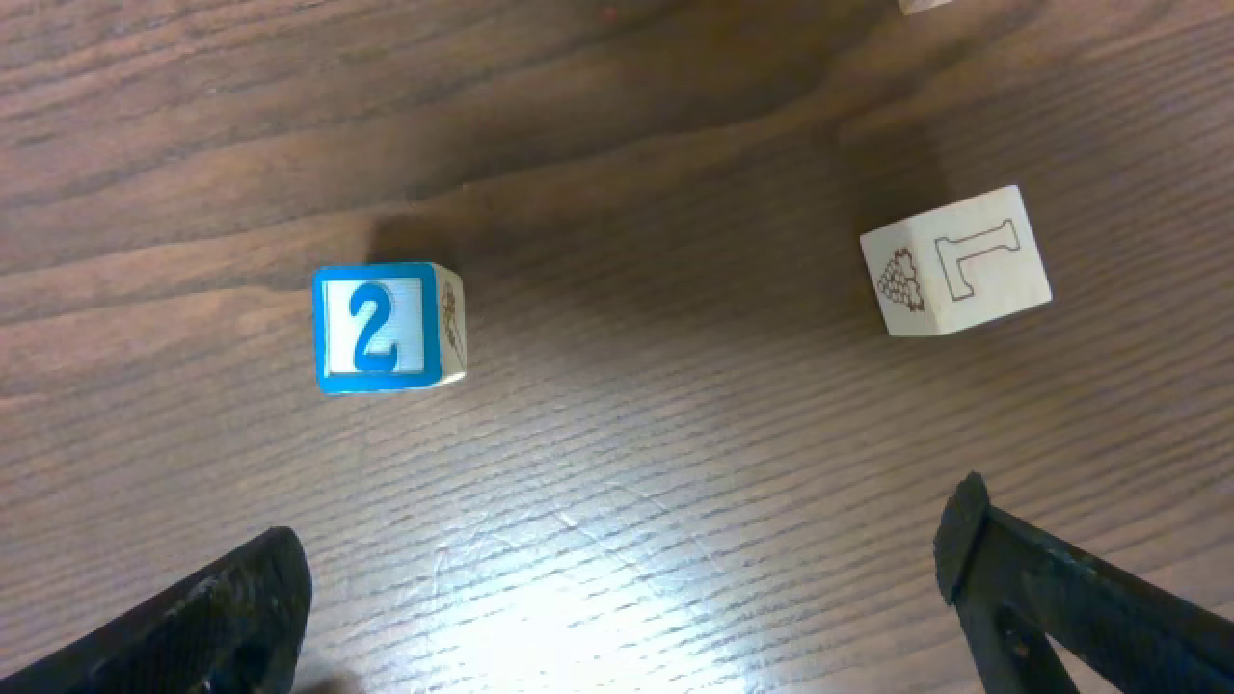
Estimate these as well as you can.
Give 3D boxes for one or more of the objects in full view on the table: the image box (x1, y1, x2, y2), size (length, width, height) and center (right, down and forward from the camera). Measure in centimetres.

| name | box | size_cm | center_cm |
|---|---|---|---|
| blue and white block | [312, 262, 467, 395] | [3.2, 3.0, 3.1] | [-5.6, -0.4, 16.3] |
| white wooden block | [860, 187, 1053, 335] | [3.2, 3.0, 3.1] | [8.7, -2.1, 16.9] |

